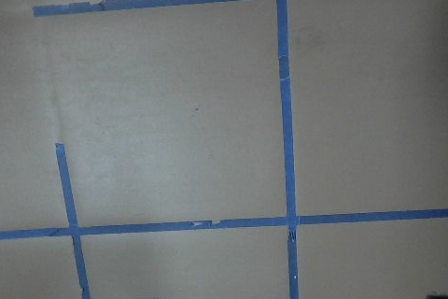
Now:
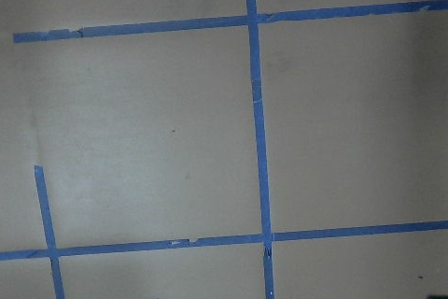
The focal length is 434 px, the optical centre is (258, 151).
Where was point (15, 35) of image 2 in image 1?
[35, 8]
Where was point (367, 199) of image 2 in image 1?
[397, 183]
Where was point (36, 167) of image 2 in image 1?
[58, 145]
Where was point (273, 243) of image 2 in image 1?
[298, 226]
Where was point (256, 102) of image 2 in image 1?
[283, 79]
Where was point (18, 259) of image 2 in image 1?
[40, 237]
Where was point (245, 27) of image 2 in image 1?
[273, 0]
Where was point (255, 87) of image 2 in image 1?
[282, 64]
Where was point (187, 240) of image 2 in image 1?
[209, 221]
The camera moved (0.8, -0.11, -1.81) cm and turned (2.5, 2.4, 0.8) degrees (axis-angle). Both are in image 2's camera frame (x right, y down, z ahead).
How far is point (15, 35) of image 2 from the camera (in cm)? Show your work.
Same point in image 1: (35, 8)
Lens distortion: small
With the camera's turn undone = (35, 8) rotated by (-2.5, -2.4, -0.8) degrees = (13, 29)
Parallax in y = 29 - 35 = -6 px, too small to triangulate
Depth: about 45.1 cm
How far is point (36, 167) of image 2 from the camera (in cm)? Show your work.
Same point in image 1: (58, 145)
Lens distortion: small
With the camera's turn undone = (58, 145) rotated by (-2.5, -2.4, -0.8) degrees = (35, 167)
Parallax in x = 35 - 36 = -1 px, too small to triangulate
Depth: about 47.8 cm
